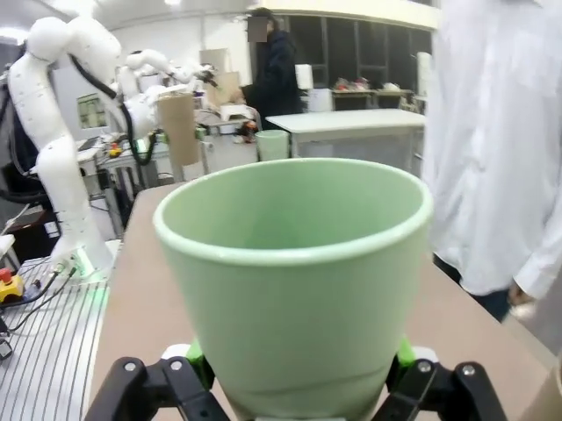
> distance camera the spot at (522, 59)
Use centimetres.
About 40.5cm.
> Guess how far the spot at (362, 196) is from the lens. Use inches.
About 4.4in.
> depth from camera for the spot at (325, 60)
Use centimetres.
About 479.9cm.
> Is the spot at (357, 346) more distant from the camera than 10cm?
No.
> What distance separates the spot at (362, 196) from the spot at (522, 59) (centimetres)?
About 59.1cm.
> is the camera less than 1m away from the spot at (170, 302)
Yes.
